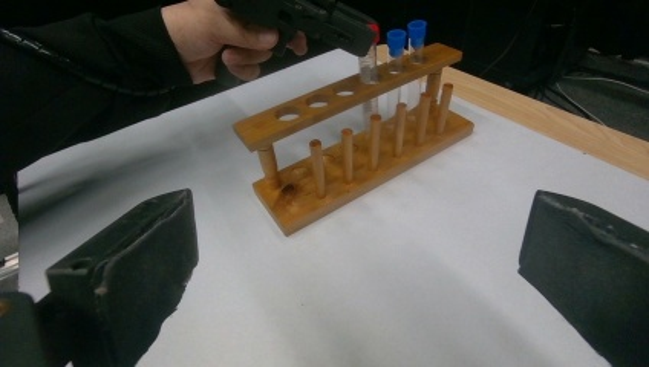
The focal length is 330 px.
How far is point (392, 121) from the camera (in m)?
0.38
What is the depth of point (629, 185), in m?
0.30
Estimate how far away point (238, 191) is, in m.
0.34
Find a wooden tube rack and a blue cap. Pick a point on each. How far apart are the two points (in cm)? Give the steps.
Wooden tube rack: at (303, 190), depth ≈ 31.1 cm
Blue cap: at (397, 34), depth ≈ 29.6 cm
Gap across the image ≈ 16.3 cm
Depth gap = 31.1 - 29.6 = 1.5 cm
Distance = √(gap across the image² + depth gap²) = √(16.3² + 1.5²) = 16.4 cm
